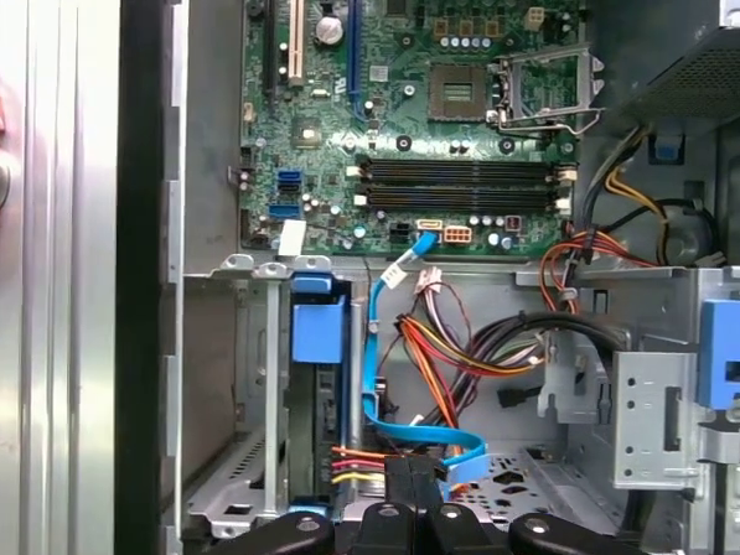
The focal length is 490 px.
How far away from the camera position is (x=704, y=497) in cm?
21.2

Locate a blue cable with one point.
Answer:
(409,431)

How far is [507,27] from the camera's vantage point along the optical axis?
1.181 feet

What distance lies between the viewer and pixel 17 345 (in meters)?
0.387

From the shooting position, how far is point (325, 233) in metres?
0.363

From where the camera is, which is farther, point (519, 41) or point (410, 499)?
point (519, 41)

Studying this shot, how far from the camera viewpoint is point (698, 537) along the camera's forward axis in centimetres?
21.2

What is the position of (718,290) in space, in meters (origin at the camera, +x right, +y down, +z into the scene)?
(0.151, 0.006, 0.210)

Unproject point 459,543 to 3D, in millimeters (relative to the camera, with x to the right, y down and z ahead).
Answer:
(18, 54, 98)

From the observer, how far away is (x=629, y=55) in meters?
0.300

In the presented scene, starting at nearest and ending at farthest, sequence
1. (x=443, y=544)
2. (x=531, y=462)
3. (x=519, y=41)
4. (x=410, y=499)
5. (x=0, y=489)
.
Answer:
(x=443, y=544) → (x=410, y=499) → (x=531, y=462) → (x=519, y=41) → (x=0, y=489)

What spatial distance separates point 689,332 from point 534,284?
5.78 inches

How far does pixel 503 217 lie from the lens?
0.356 meters

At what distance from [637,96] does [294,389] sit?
0.259 m

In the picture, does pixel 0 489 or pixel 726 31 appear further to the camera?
pixel 0 489

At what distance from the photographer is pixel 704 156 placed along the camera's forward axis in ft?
1.195

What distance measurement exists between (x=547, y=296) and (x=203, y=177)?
0.243 metres
